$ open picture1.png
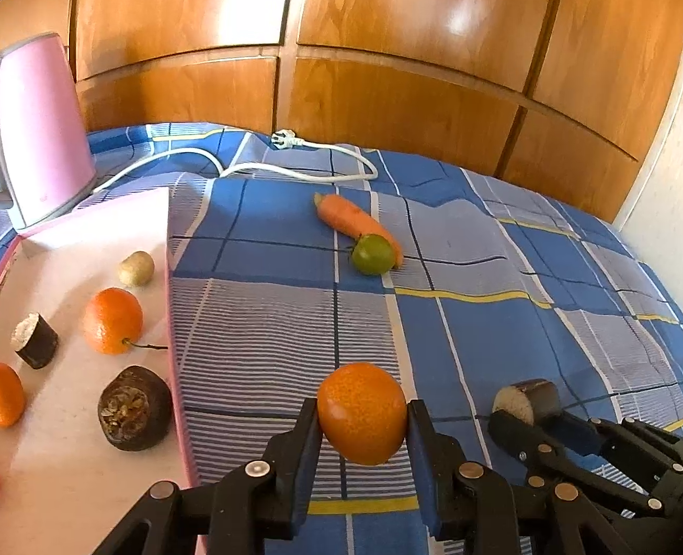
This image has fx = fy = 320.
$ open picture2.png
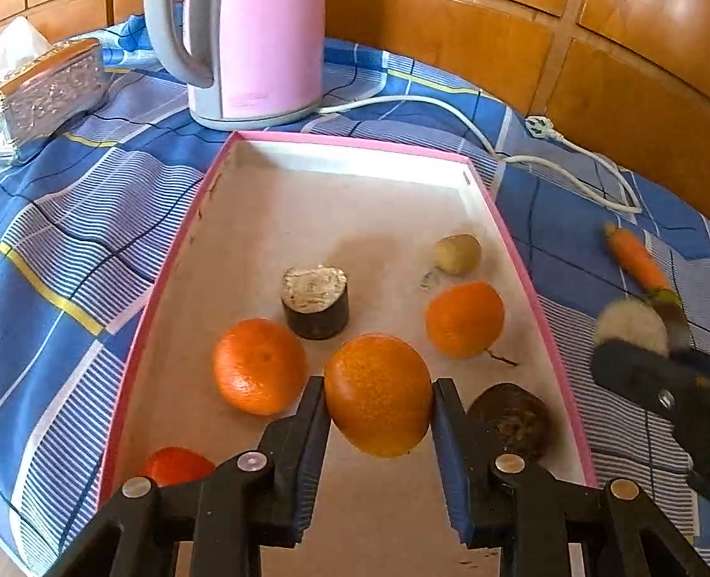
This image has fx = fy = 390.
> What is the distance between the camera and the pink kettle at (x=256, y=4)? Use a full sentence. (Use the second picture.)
The picture puts the pink kettle at (x=256, y=4) at a depth of 25.2 centimeters.
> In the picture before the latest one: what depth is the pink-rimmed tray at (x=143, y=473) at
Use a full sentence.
In camera coordinates, the pink-rimmed tray at (x=143, y=473) has a depth of 11.2 centimeters.
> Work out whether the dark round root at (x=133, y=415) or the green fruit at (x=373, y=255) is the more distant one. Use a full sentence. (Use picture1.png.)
Between the dark round root at (x=133, y=415) and the green fruit at (x=373, y=255), the object deeper in the scene is the green fruit.
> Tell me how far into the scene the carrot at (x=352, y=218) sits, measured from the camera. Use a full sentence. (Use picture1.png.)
The range from the camera to the carrot at (x=352, y=218) is 28.3 centimeters.
